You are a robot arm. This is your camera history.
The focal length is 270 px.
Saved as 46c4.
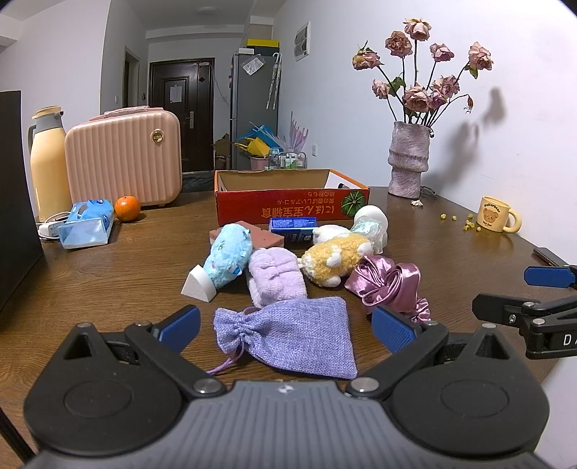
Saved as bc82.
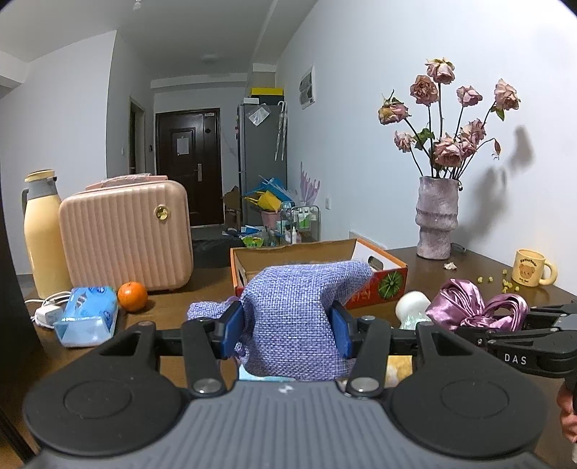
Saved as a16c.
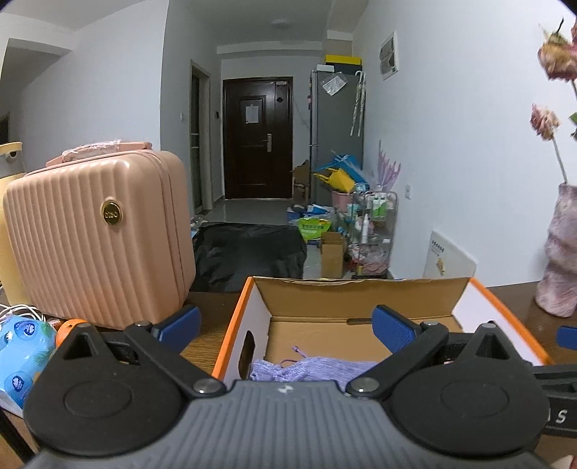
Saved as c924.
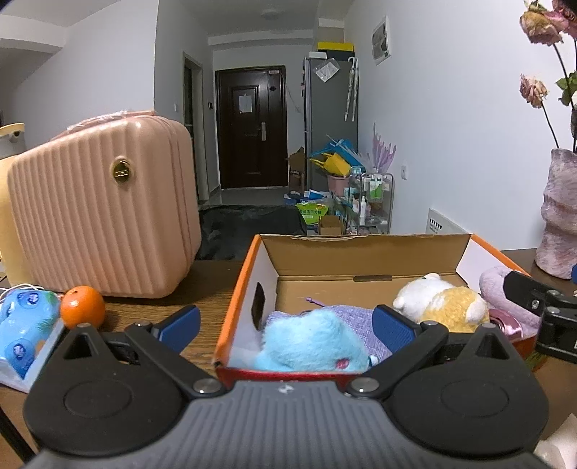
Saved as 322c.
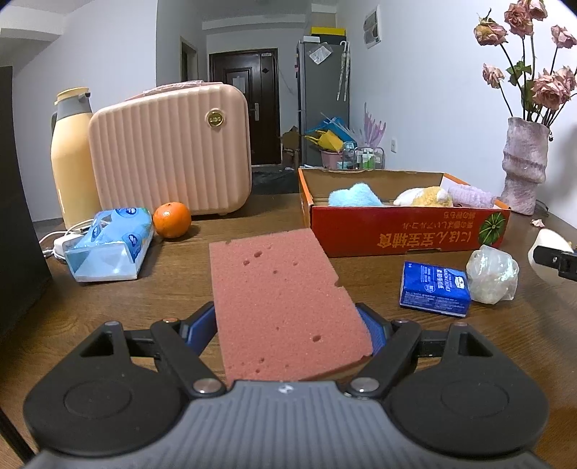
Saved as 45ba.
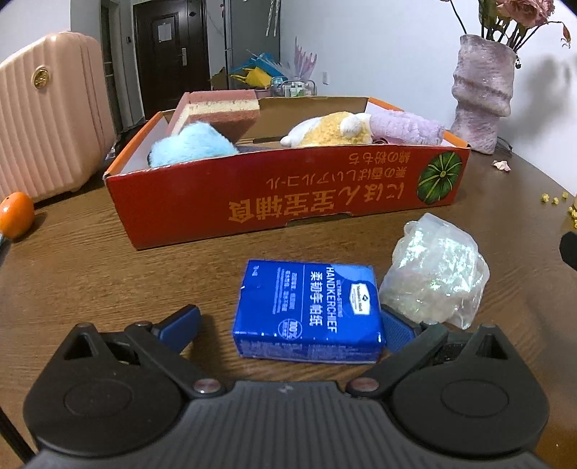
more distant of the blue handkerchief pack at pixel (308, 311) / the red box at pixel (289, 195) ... the red box
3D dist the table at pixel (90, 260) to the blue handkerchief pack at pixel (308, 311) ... 20 centimeters
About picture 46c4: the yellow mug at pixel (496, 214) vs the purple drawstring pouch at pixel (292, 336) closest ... the purple drawstring pouch
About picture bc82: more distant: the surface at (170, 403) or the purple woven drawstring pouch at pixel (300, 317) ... the purple woven drawstring pouch at pixel (300, 317)
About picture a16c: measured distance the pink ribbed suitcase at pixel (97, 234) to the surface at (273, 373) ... 24 centimeters
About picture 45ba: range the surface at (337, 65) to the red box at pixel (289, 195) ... 157 centimeters
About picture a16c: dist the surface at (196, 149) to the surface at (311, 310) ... 358 centimeters
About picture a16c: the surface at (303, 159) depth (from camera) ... 446 centimeters
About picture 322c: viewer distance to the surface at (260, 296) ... 13 centimeters
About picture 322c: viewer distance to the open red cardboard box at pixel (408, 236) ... 33 centimeters
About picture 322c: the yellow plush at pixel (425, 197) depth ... 36 centimeters
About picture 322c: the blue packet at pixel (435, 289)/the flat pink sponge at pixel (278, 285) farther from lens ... the blue packet
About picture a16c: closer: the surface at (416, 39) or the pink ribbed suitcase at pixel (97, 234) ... the pink ribbed suitcase at pixel (97, 234)
